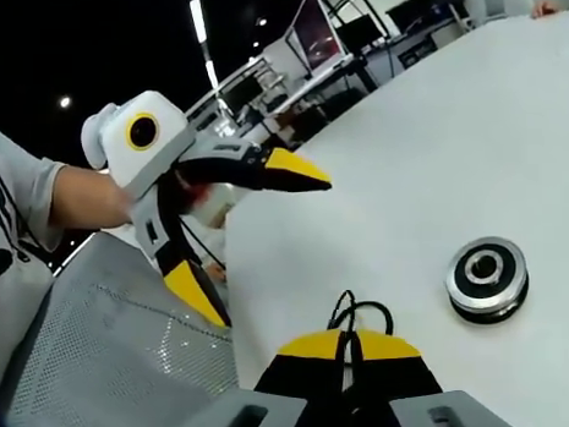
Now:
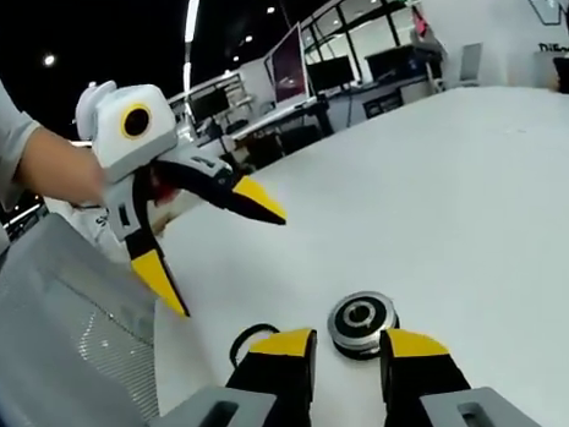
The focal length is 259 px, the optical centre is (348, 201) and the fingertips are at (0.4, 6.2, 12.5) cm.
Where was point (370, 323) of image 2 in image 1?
[499, 278]
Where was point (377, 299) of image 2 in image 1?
[501, 245]
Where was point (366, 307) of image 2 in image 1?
[491, 257]
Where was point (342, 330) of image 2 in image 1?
[465, 291]
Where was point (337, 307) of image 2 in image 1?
[454, 262]
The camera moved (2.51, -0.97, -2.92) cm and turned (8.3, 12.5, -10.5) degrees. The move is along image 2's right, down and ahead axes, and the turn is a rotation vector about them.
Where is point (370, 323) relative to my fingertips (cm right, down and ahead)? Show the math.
Match in image 1: (499, 278)
Lens distortion: too large to triangulate
Estimated depth ≈ 13.6 cm
Right of the camera ≈ 1.2 cm
Down from the camera ≈ 7.0 cm
Offset = (right, down, depth) - fingertips = (1.2, 7.0, 13.6) - (0.4, 6.2, 12.5) = (0.8, 0.8, 1.1) cm
If I closed now, would that point be between the fingertips? maybe
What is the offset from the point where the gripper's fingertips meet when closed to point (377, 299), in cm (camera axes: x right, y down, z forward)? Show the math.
Match in image 1: (501, 245)
Lens distortion: too large to triangulate
Estimated depth ≈ 15.1 cm
Right of the camera ≈ 1.8 cm
Down from the camera ≈ 6.0 cm
Offset = (right, down, depth) - fingertips = (1.8, 6.0, 15.1) - (0.4, 6.2, 12.5) = (1.4, -0.2, 2.6) cm
If I closed now, would that point be between the fingertips? no
